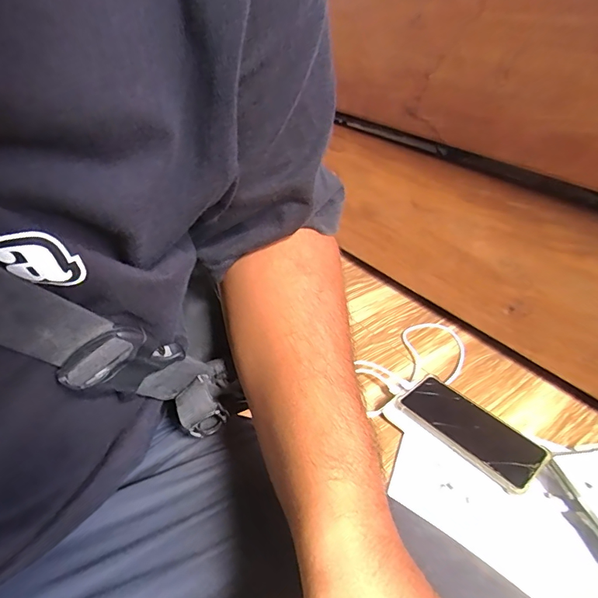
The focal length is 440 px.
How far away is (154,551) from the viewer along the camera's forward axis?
0.26 m

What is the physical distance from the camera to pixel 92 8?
0.14 metres

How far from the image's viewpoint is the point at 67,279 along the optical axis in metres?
0.19

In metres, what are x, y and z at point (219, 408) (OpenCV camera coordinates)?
(-0.057, 0.078, 0.311)

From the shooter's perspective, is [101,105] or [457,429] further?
[457,429]

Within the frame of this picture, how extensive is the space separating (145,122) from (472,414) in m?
0.51

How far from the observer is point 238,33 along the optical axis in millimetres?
156

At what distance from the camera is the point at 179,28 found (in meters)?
0.16

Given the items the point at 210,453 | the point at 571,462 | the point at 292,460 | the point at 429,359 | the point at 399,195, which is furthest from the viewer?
the point at 399,195

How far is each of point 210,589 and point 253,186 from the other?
229mm

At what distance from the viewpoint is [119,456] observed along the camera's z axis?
27.6 cm

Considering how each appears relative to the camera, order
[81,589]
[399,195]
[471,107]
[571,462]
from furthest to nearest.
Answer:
1. [399,195]
2. [471,107]
3. [571,462]
4. [81,589]

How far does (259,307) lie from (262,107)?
0.373 ft

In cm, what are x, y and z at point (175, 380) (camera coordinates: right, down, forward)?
(-8.3, 5.5, 29.3)

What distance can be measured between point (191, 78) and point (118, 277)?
9.0 cm

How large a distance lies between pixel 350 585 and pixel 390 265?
0.71 metres

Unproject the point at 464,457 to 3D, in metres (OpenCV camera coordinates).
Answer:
(0.189, 0.181, 0.499)

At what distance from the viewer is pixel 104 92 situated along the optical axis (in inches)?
6.04

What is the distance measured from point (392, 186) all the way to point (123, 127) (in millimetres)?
670

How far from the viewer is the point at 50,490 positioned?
0.829 feet

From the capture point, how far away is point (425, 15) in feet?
2.08

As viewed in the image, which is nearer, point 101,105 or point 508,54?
point 101,105
